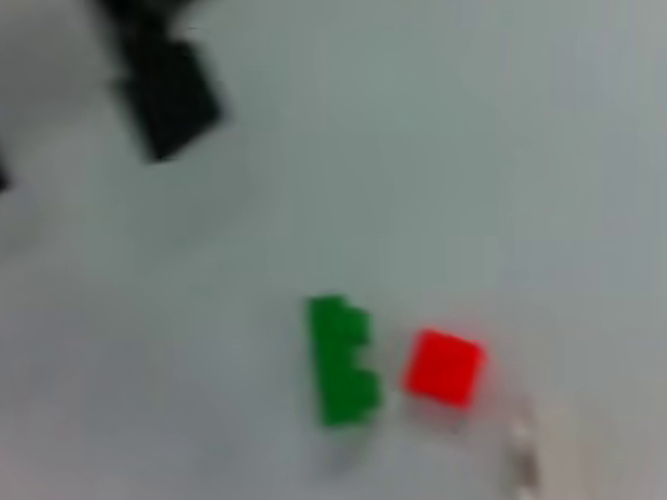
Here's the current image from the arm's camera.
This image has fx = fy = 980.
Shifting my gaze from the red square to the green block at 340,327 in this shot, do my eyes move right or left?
left
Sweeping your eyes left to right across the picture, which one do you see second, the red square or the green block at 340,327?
the red square
